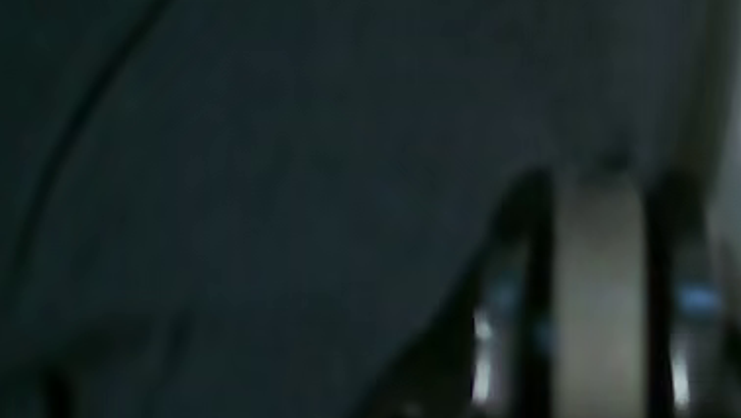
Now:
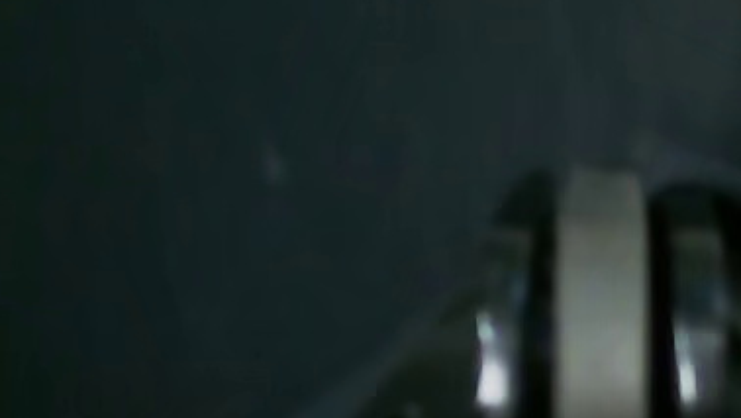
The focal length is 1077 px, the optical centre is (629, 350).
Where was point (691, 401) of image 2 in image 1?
on the gripper
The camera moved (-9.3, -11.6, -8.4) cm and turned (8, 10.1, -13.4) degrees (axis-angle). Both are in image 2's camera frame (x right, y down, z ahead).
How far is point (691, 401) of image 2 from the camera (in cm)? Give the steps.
In image 1: it moves with the camera, so can't triangulate
Depth ≈ 9.3 cm
